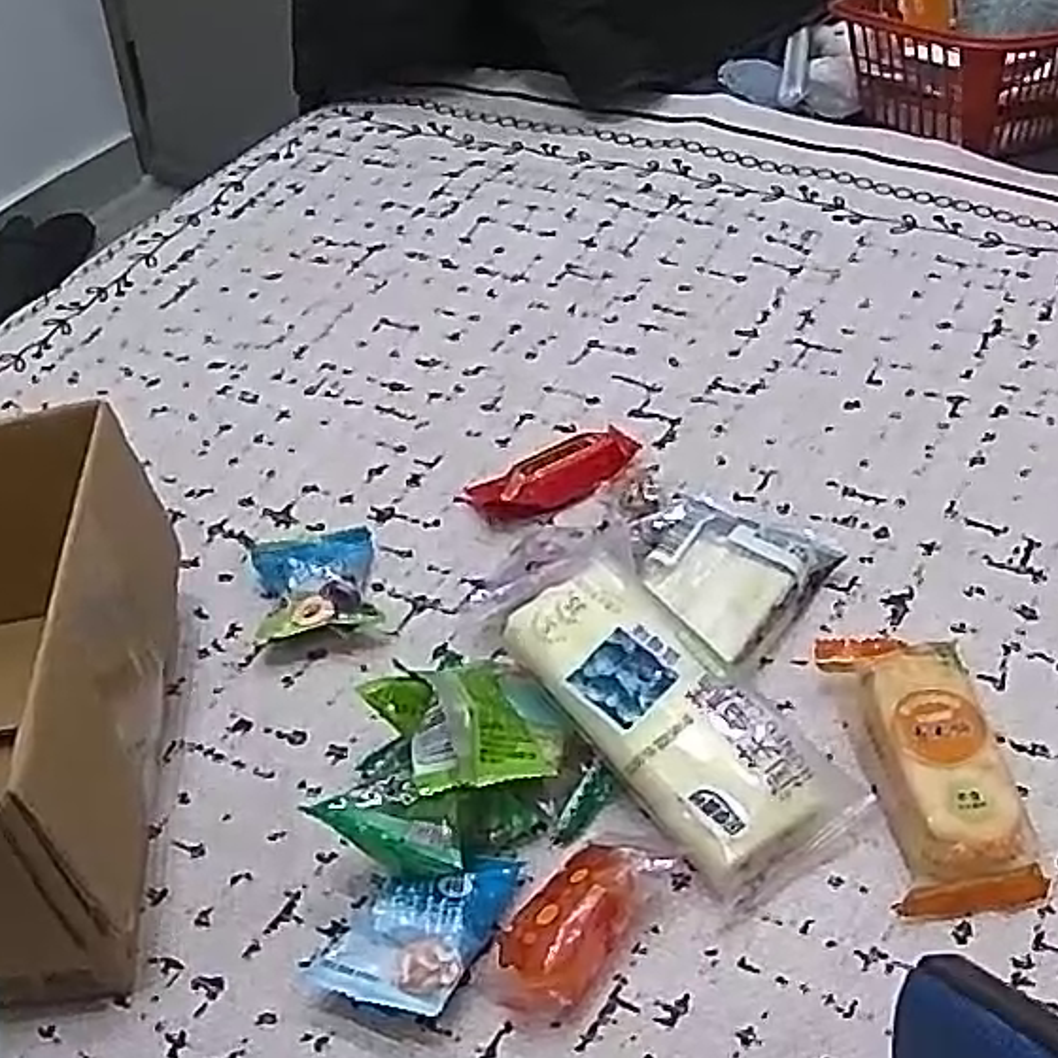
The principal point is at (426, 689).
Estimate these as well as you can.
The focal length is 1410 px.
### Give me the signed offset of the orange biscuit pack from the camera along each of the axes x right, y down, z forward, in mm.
(155, 47, 411)

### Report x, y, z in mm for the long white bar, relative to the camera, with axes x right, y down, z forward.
(69, 33, 431)

